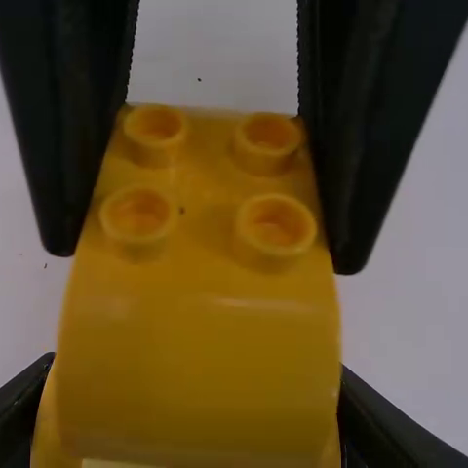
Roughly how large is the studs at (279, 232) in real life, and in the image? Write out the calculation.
True size: about 1.0 cm
Opposite edges: (235, 232), (316, 232)
Apparent size = 316 - 235 = 81 px
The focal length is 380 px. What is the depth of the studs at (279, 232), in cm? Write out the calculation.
Distance from the camera = focal length * true size / apparent size = 380 * 1.0 / 81 = 4.7 cm
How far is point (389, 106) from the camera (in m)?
0.04
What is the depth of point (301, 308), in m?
0.05
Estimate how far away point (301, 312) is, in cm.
4.7
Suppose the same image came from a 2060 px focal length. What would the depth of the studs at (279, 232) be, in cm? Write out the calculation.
Distance from the camera = focal length * true size / apparent size = 2060 * 1.0 / 81 = 25.4 cm
